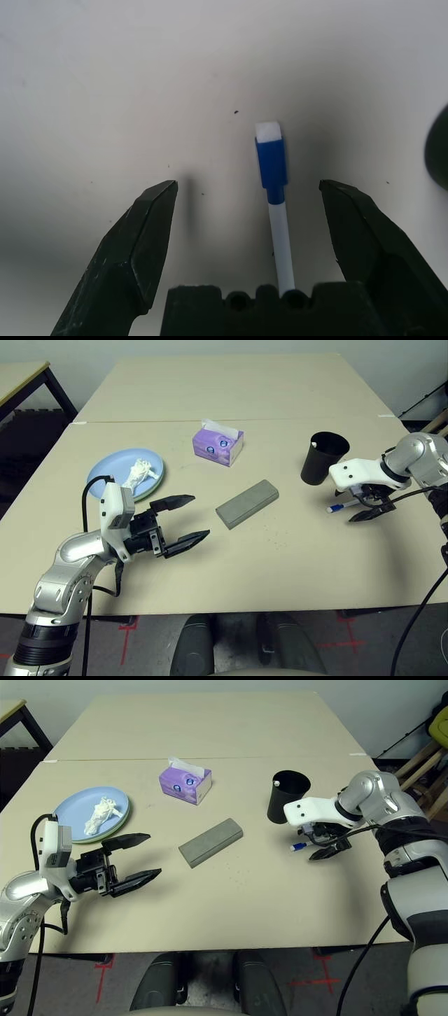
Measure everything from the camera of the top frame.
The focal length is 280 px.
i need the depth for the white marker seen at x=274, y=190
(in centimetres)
14.5 centimetres, roughly.

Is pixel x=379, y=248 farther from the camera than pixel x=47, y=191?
No.

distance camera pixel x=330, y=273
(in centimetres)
It's about 16.7 centimetres away.

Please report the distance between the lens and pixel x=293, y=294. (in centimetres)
Depth: 6.2 centimetres.

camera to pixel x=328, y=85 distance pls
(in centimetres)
Roughly 12.5 centimetres from the viewpoint.

